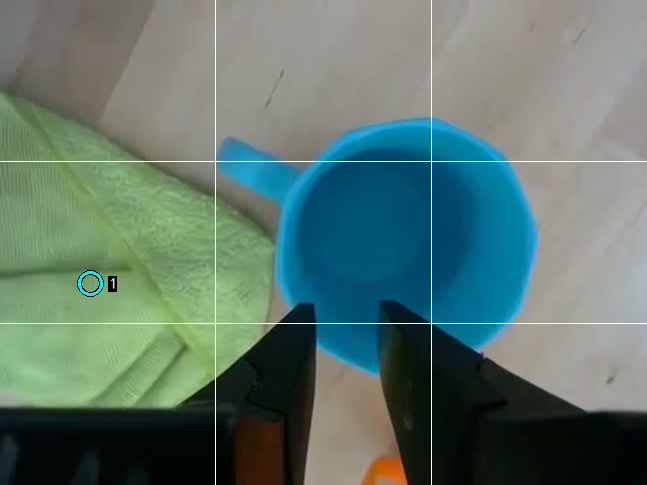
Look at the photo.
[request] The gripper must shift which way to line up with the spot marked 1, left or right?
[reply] Hmm, left.
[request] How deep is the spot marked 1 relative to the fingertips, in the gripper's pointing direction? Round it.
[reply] 10cm forward.
